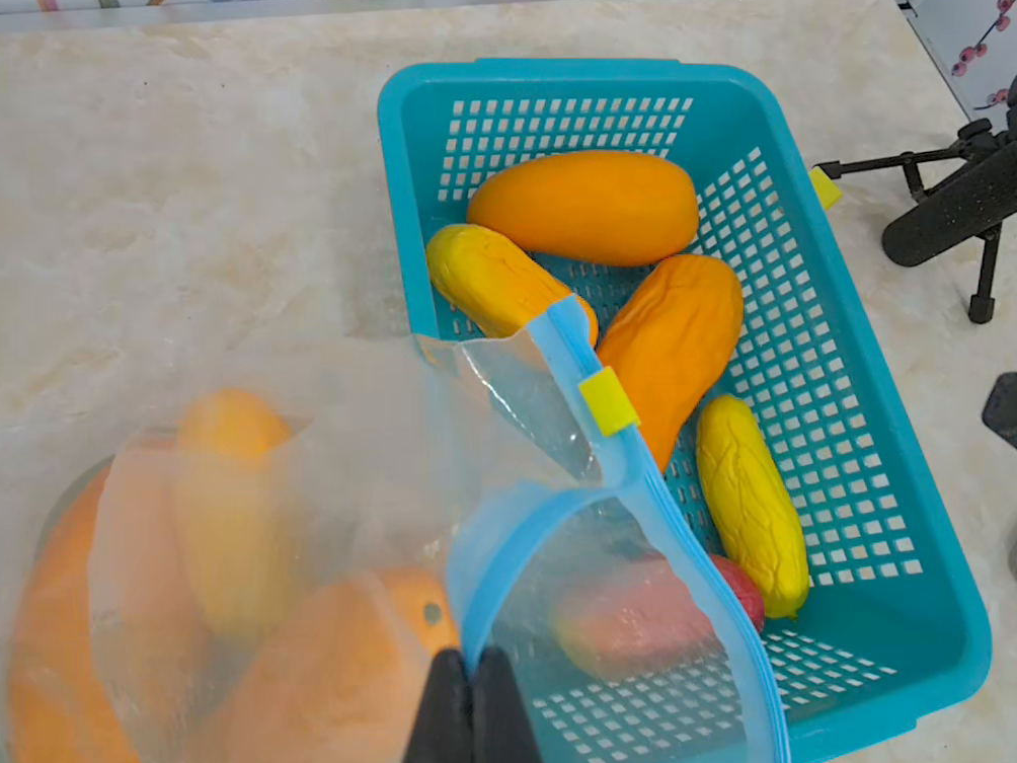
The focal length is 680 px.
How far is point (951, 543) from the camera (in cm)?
34.1
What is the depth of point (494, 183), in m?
0.422
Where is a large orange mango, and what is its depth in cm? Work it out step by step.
Location: (607, 208)
Edges: (468, 208), (698, 208)
Size in pixels = 698 - 468 = 230 px
True size ≈ 14.4 cm
Distance from the camera = focal length * true size / size in pixels = 680 * 14.4 / 230 = 42.6 cm
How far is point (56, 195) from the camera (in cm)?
41.3
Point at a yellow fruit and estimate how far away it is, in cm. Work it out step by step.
Location: (749, 500)
Edges: (715, 523), (787, 492)
Size in pixels = sqrt((787 - 715)^2 + (523 - 492)^2) = 78 px
True size ≈ 4.4 cm
Distance from the camera = focal length * true size / size in pixels = 680 * 4.4 / 78 = 38.4 cm
